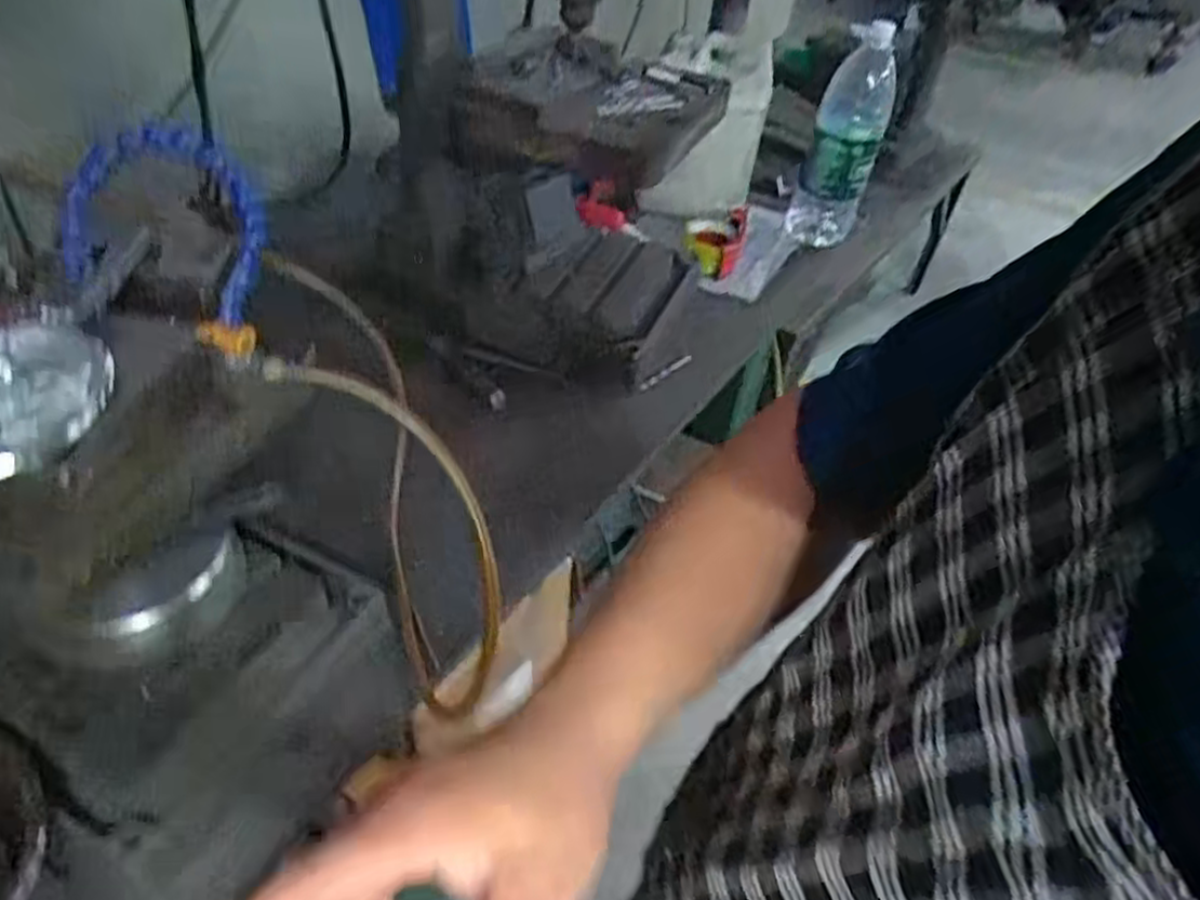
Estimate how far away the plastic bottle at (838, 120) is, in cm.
125.7
